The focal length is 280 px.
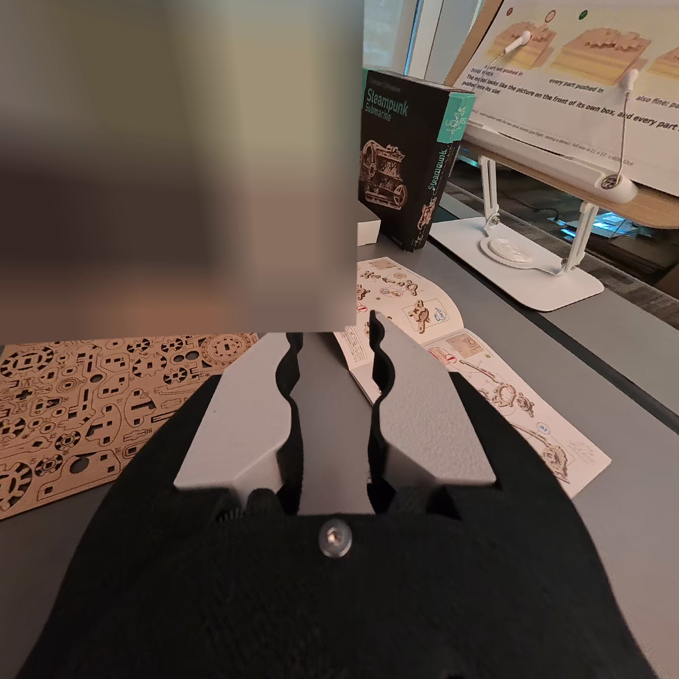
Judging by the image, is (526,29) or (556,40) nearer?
(556,40)

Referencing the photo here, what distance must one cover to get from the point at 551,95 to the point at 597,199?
0.386 feet

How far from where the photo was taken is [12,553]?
14.1cm

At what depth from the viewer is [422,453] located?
0.225 ft

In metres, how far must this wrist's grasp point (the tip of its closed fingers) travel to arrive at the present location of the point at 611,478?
0.234

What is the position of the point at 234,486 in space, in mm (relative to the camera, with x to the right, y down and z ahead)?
(-23, 32, 62)

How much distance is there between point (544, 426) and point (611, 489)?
53 millimetres

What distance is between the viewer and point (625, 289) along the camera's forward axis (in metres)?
1.883

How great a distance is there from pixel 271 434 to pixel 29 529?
0.585ft

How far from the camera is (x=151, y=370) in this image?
220mm

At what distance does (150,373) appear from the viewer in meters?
0.218

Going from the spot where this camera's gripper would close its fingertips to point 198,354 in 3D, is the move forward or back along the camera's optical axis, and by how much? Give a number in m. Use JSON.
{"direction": "forward", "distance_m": 0.082}

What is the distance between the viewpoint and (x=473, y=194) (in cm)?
293.1

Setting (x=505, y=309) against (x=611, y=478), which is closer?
(x=611, y=478)

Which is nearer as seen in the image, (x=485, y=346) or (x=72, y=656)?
(x=72, y=656)

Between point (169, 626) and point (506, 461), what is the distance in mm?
70

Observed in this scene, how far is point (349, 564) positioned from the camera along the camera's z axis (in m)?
0.047

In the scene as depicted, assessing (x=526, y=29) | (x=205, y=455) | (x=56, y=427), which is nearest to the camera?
(x=205, y=455)

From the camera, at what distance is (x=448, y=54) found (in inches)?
100.64

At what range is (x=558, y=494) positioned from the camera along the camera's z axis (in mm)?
60

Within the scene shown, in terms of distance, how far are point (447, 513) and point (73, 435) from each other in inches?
8.92

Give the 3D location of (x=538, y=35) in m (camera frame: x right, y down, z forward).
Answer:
(0.202, -0.310, 0.290)

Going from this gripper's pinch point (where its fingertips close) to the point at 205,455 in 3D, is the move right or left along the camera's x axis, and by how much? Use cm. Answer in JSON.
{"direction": "left", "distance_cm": 3.1}

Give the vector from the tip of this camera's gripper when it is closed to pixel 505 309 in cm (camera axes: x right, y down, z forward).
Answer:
(19.5, -2.2, 17.9)

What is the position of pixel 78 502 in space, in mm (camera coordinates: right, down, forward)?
(-145, 91, 159)

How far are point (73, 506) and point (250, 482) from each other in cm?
16.7

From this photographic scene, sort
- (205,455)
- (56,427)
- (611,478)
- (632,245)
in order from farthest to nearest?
1. (632,245)
2. (611,478)
3. (56,427)
4. (205,455)
